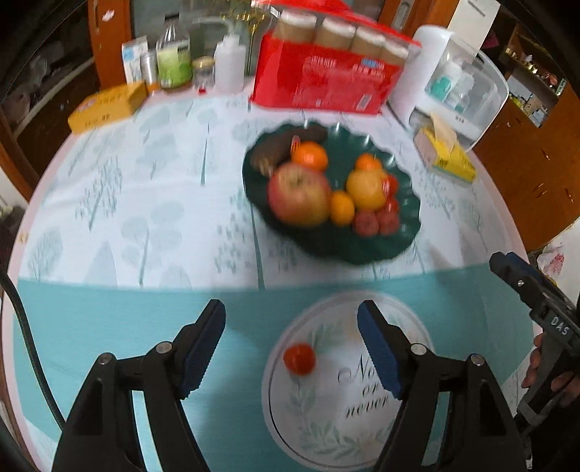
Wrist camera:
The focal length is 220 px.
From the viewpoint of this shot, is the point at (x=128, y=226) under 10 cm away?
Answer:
No.
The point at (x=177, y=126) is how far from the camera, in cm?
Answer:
30.8 cm.
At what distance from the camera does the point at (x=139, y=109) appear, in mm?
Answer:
328 mm.
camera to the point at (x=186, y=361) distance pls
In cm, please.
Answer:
6.6 cm.
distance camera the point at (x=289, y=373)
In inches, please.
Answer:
7.2 in.
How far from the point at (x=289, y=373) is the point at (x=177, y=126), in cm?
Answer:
39.4 cm.
